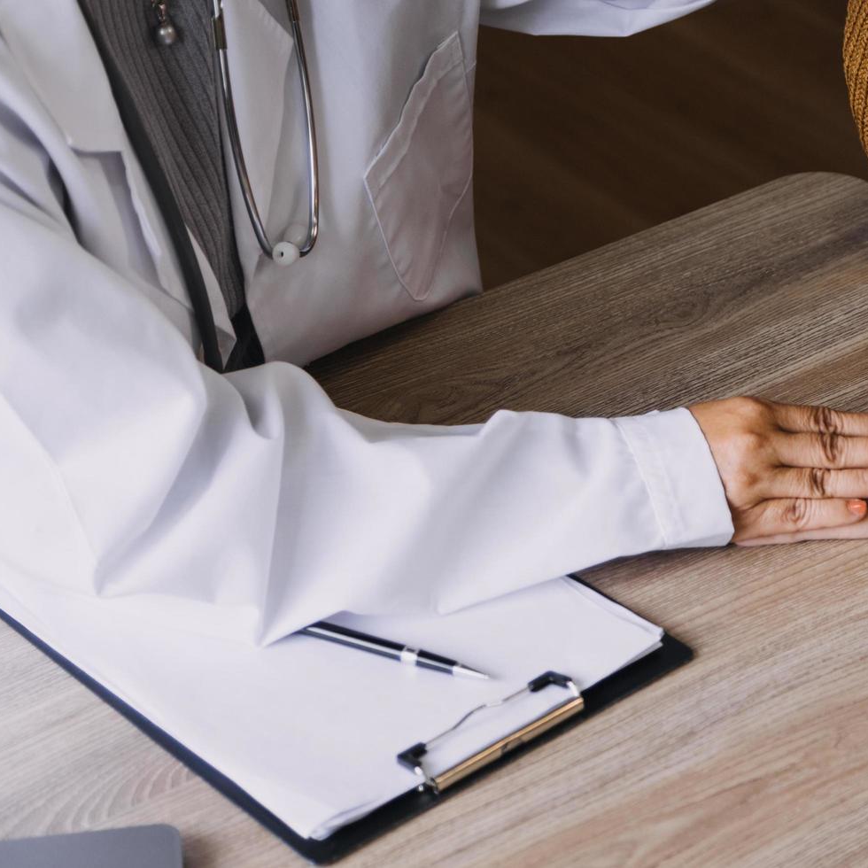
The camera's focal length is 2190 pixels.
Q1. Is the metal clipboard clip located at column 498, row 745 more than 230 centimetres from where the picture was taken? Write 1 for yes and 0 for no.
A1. 0

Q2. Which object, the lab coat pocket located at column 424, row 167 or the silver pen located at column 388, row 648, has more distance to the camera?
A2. The more distant is the lab coat pocket.

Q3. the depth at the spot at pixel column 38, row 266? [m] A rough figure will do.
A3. Its depth is about 1.08 metres.

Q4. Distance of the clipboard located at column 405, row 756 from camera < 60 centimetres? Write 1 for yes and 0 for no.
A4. 0

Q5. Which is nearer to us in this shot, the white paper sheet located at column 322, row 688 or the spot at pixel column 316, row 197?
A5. The white paper sheet located at column 322, row 688 sits closer.

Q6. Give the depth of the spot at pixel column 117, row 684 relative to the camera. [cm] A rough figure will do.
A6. Its depth is about 113 centimetres.

